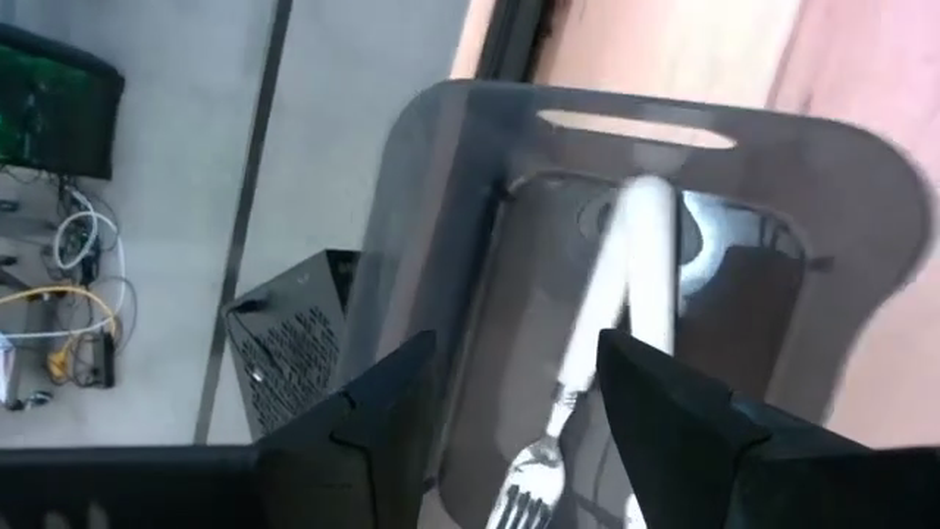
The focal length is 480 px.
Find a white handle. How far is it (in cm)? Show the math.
Position in the image: (635, 263)
Edge pixels: (590, 276), (673, 302)
Size in pixels = sqrt((673 - 590)**2 + (302 - 276)**2) = 87 px
Actual size ~ 3.2 cm
Distance from the camera = focal length * actual size / size in pixels = 480 * 3.2 / 87 = 17.7 cm
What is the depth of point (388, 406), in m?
0.069
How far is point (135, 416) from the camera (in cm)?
190.0
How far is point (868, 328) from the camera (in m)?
0.156
